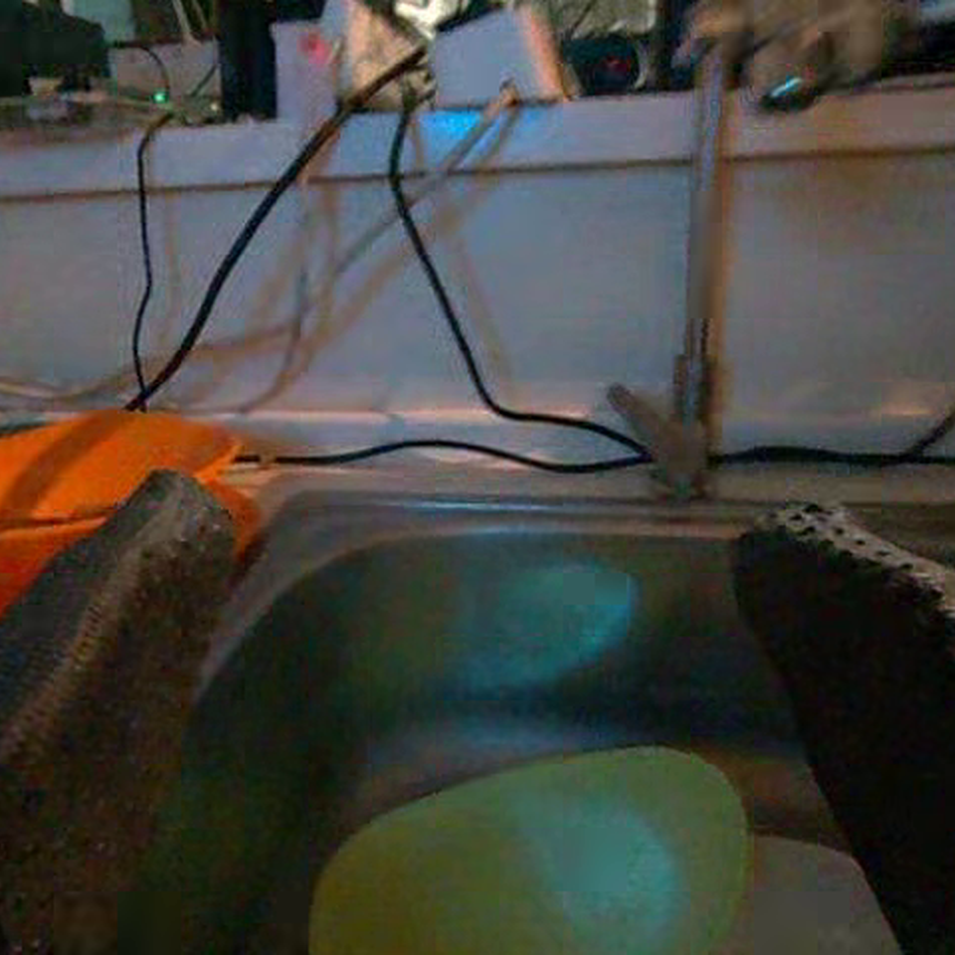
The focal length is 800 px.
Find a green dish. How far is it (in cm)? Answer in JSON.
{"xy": [536, 866], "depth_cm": 41.3}
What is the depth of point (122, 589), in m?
0.072
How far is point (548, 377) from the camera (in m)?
0.544
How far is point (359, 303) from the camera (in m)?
0.545
